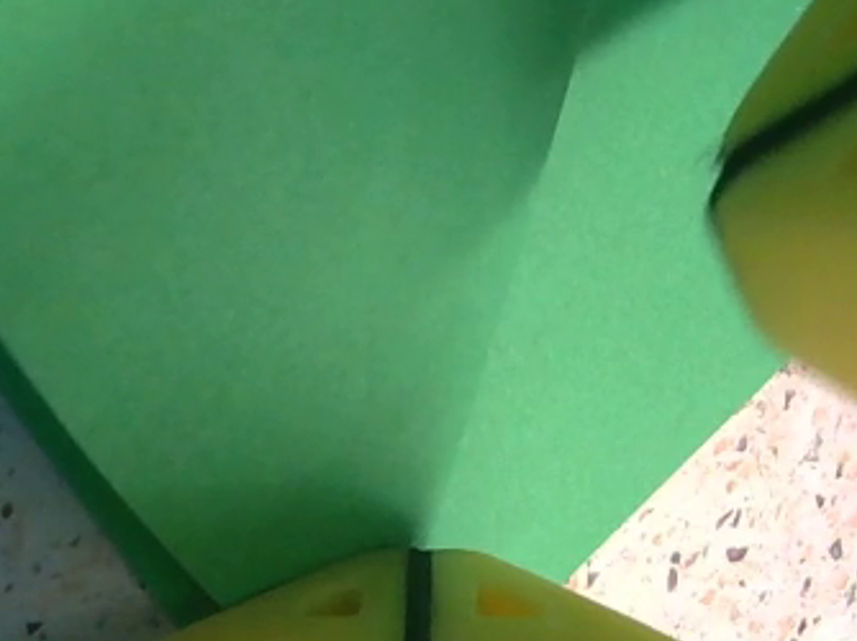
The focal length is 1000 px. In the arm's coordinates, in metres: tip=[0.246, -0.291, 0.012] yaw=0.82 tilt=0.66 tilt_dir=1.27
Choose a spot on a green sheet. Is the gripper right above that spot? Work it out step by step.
Green sheet: at (278, 11)
Going straight down, the gripper lands at: (404, 594)
Offset right in the picture: about -0.012 m
Offset up in the picture: about 0.054 m
Picture right, in the arm's axes = (cos(yaw), sin(yaw)) = (cos(0.82), sin(0.82)) = (0.682, 0.731)
Picture up, in the arm's axes = (-sin(yaw), cos(yaw)) = (-0.731, 0.682)
Move = offset right * picture right + offset up * picture up = -0.012 * (0.682, 0.731) + 0.054 * (-0.731, 0.682) = (-0.048, 0.028) m
Goal = tip + move = (0.246, -0.291) + (-0.048, 0.028) = (0.198, -0.263) m
Length of the move = sqrt((-0.048)^2 + 0.028^2) = 0.056 m
Lined up (within 0.02 m)? 0.056 >= 0.02, so no
